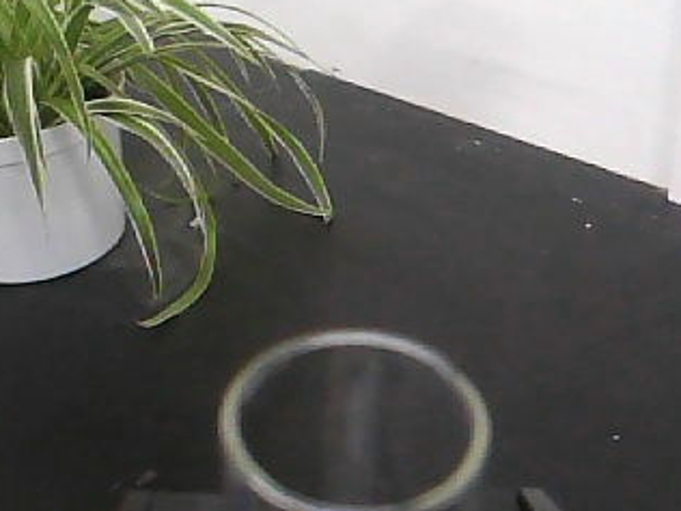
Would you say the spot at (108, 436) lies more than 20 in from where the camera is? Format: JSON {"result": true}
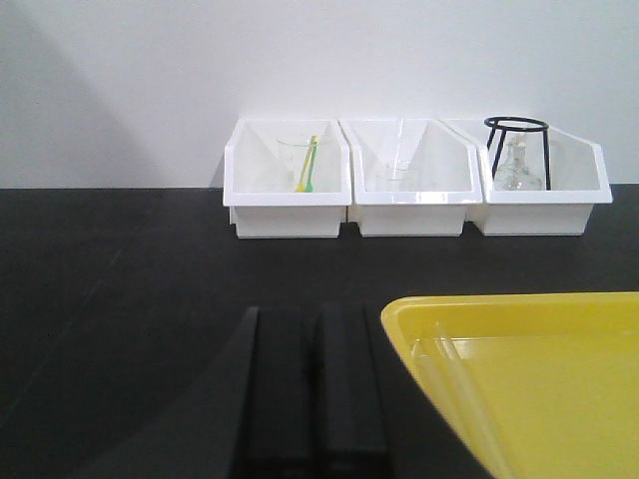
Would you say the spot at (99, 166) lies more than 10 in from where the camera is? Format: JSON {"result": true}
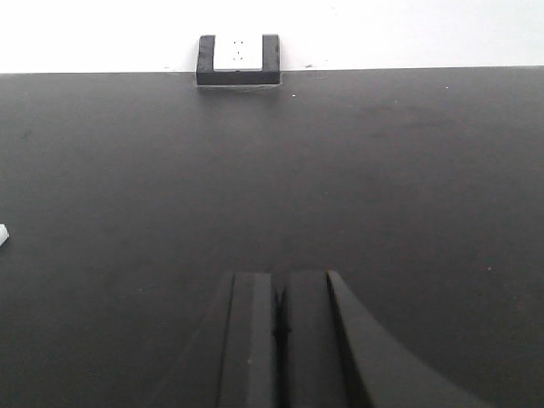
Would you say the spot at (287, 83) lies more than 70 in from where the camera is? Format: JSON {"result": false}
